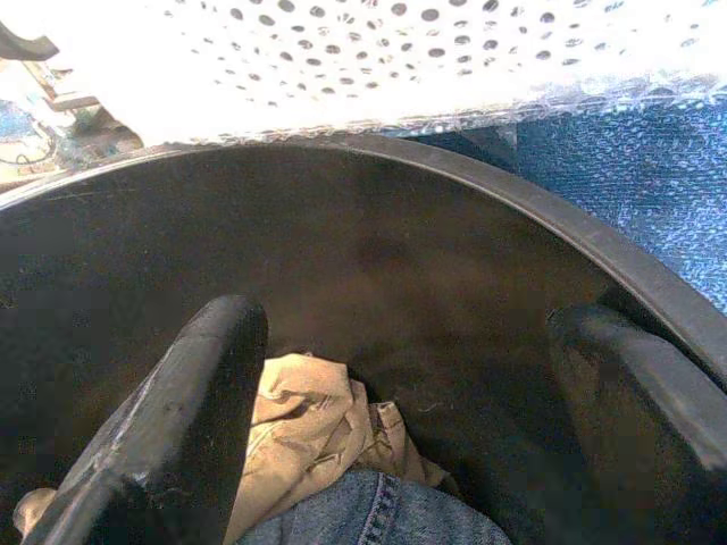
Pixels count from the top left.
As far as I can tell, the crumpled tan garment located at (x=312, y=426) is 22.9 cm from the camera.
From where the picture was taken, the spot at (x=442, y=186) is about 13.2 cm away.
From where the picture was taken, the spot at (x=628, y=429) is about 7.1 cm away.
Taking depth into account, the spot at (x=412, y=443) and the crumpled tan garment located at (x=312, y=426) are 6.7 cm apart.
The z-distance from the camera to the spot at (x=673, y=149) is 14.9 cm.
The spot at (x=489, y=59) is at a depth of 12.7 cm.
